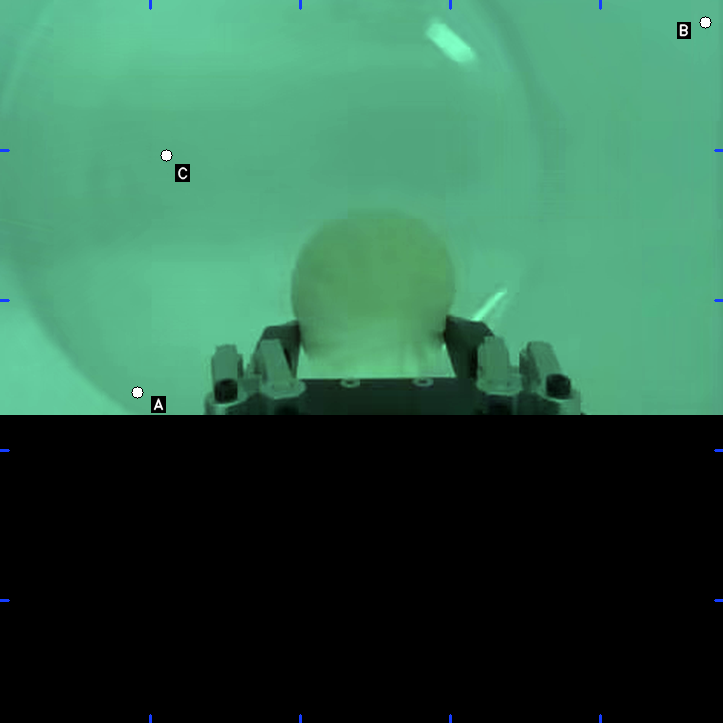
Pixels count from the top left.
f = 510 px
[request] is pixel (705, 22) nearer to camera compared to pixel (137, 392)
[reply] Nope
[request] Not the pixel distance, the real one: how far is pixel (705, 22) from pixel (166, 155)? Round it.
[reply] Going straight from pixel (705, 22) to pixel (166, 155) covers 41 cm.
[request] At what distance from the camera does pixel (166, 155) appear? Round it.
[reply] From the viewpoint of this photo, pixel (166, 155) is 29 cm away.
